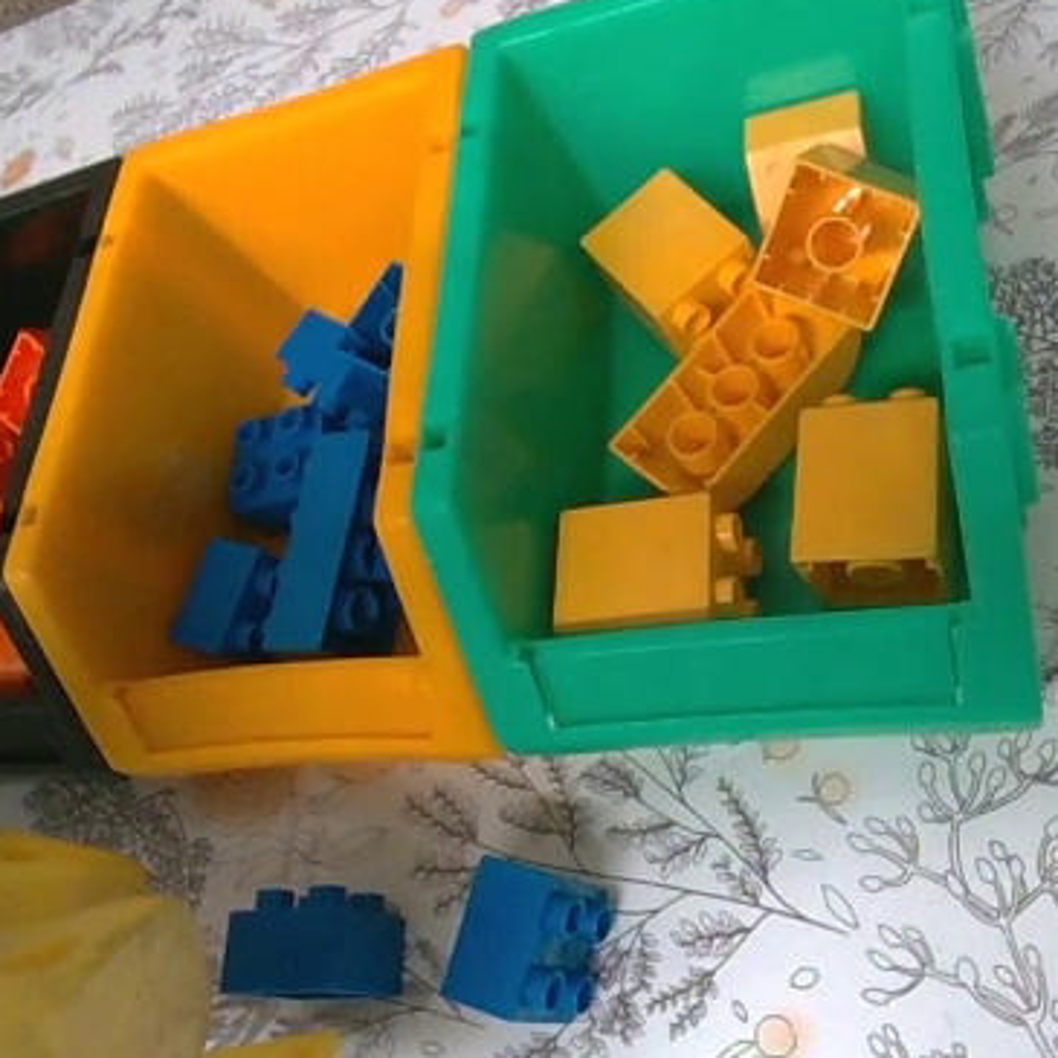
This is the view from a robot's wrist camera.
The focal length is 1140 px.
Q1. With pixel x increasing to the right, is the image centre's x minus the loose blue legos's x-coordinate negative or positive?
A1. Positive

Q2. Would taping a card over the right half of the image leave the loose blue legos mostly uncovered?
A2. Yes

